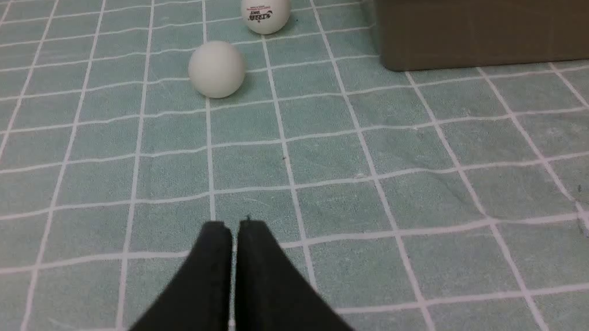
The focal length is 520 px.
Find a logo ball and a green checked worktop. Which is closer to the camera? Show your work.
Logo ball: pixel (266, 7), depth ≈ 40.6 cm
Green checked worktop: pixel (23, 145), depth ≈ 34.8 cm
Depths: 34.8 < 40.6
Closer: green checked worktop
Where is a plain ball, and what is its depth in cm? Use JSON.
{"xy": [217, 69], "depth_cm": 35.1}
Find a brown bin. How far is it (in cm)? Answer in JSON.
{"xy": [475, 24], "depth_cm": 33.3}
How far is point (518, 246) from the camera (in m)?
0.26
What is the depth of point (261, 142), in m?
0.33
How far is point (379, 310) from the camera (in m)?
0.24
